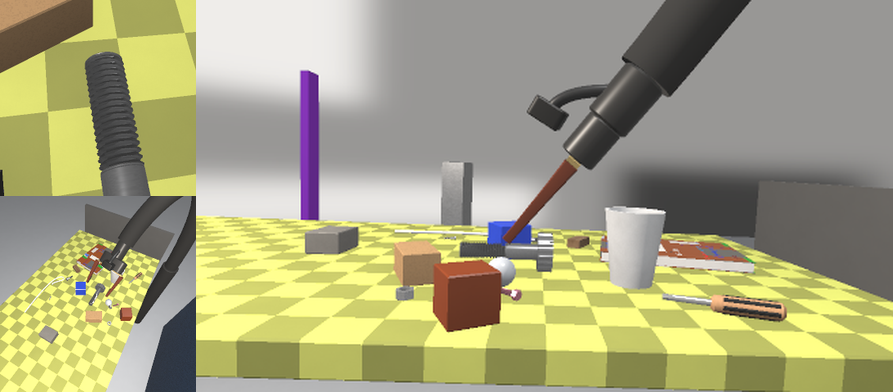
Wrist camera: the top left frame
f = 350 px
1. Estimate the real-world distance between the box at (19, 10) and the bolt at (121, 164).
A. 3.8 cm
B. 9.2 cm
C. 5.9 cm
B. 9.2 cm
2. Any idea how far pixel (164, 9) is from pixel (77, 103)?
A. 18.6 cm
B. 8.7 cm
C. 39.9 cm
B. 8.7 cm
3. Give me the direct distance from pixel (106, 72) to pixel (63, 10).
A. 4.6 cm
B. 2.2 cm
A. 4.6 cm
4. which is deeper the bolt at (121, 164) or the box at (19, 10)
A. the box
B. the bolt
A. the box
